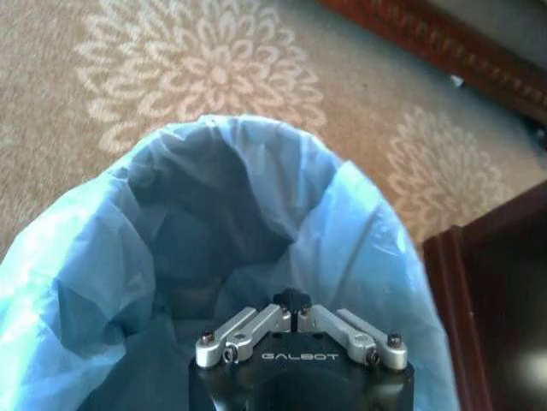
farther item, the spot at column 373, row 371 vs the spot at column 491, row 74: the spot at column 491, row 74
camera proximity the spot at column 286, row 219 vs the spot at column 495, row 44: the spot at column 286, row 219
measured depth of the spot at column 412, row 207: 593 mm
camera depth of the spot at column 259, row 126: 173 mm
depth to the spot at column 456, row 342: 469 mm
Euclidean distance the spot at column 373, row 371 to the spot at column 259, row 126: 118 mm
measured distance the spot at column 412, row 207 to the spot at column 491, row 74: 362 mm
